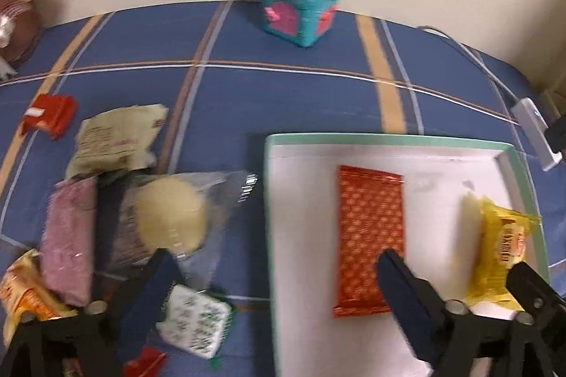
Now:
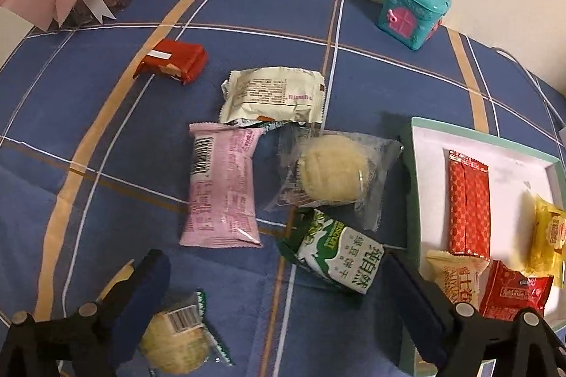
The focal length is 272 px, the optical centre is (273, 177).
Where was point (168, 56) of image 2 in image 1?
[41, 112]
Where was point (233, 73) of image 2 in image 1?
[85, 122]
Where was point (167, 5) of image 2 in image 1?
[58, 51]
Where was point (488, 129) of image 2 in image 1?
[404, 125]
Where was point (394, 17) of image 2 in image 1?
[273, 14]
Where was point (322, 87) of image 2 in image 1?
[157, 123]
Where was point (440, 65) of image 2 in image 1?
[337, 59]
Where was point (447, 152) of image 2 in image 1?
[334, 169]
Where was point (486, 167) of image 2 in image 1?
[398, 176]
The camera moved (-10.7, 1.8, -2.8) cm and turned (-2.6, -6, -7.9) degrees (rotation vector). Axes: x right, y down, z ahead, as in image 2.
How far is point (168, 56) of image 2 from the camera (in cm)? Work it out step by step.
In image 1: (41, 112)
Lens distortion: too large to triangulate
Depth by eye ≈ 26.1 cm
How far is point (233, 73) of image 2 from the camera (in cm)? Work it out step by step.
In image 1: (85, 122)
Lens distortion: too large to triangulate
Depth by eye ≈ 24.8 cm
